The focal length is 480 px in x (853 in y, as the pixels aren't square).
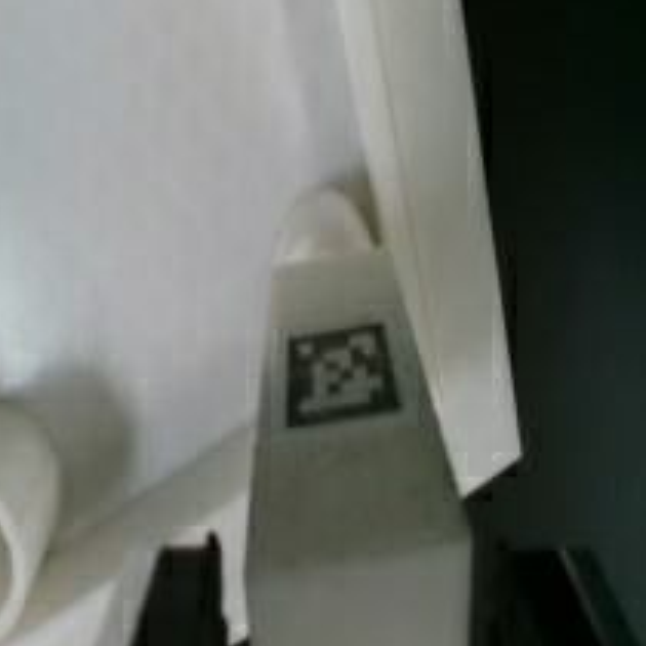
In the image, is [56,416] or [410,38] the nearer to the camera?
[410,38]

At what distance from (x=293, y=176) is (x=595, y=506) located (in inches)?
5.30

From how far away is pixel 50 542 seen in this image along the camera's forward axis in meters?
0.17

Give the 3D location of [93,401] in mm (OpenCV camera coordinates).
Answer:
(-77, 15, 163)

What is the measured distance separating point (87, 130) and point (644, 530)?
216 mm

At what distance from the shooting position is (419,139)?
0.419ft

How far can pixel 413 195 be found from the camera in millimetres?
131

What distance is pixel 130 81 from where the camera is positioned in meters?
0.14

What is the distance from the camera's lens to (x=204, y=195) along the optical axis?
153 millimetres

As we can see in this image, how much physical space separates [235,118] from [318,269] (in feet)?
0.15

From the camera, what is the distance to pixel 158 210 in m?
0.15

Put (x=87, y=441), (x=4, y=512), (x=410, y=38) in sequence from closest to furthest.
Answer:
(x=410, y=38), (x=4, y=512), (x=87, y=441)

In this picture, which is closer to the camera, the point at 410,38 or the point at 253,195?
the point at 410,38

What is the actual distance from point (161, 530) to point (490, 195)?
0.398 ft

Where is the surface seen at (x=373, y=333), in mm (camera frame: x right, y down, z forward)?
(11, 1, 104)

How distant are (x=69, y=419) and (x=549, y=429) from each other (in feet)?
0.55

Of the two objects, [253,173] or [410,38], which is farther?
[253,173]

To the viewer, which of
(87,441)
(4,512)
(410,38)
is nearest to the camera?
(410,38)

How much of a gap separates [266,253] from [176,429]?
0.154 ft

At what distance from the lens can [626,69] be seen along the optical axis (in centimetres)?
15.4

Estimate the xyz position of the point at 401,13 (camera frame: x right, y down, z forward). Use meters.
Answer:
(0.020, -0.043, 0.121)

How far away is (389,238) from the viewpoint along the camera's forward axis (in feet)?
0.44

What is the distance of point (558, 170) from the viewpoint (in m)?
0.16
